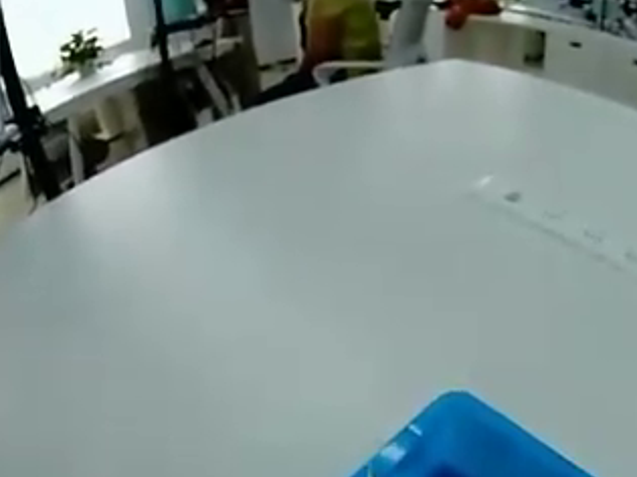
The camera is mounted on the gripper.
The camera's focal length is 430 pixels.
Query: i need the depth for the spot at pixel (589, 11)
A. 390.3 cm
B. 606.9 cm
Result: A
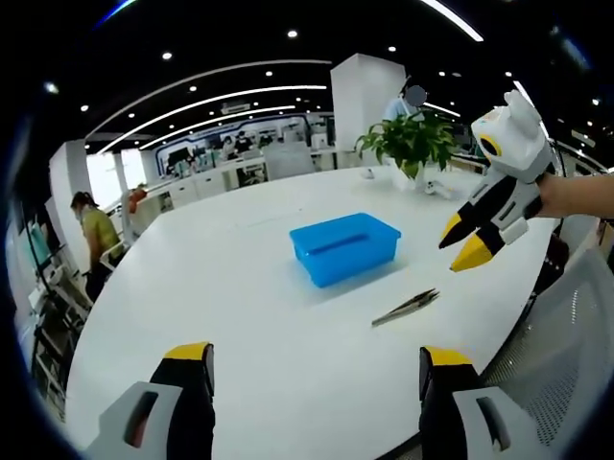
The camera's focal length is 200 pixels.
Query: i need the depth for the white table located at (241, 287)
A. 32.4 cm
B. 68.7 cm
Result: A
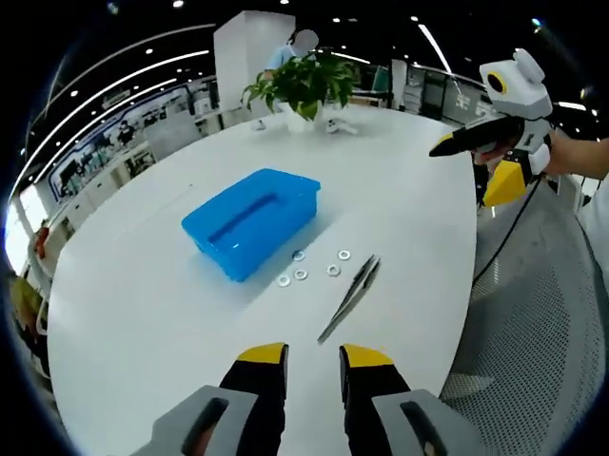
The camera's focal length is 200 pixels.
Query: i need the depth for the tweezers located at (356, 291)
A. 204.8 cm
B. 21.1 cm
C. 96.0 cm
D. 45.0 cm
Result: B
